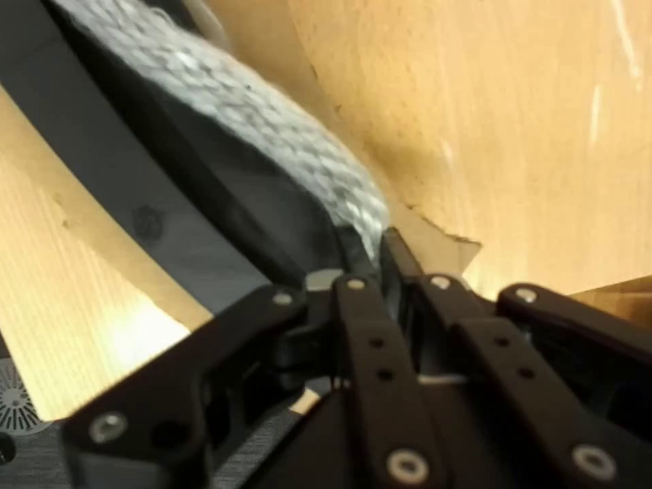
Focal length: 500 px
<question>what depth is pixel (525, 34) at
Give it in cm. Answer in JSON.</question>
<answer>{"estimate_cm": 26.4}</answer>
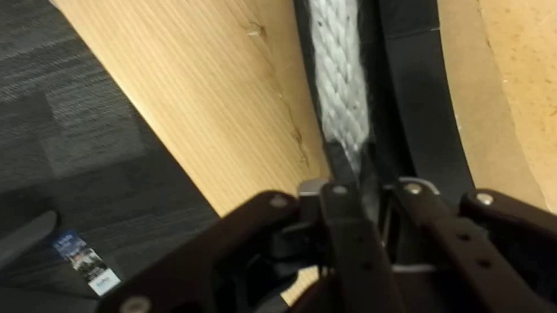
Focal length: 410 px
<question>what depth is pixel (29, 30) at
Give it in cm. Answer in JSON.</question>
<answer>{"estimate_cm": 106.5}</answer>
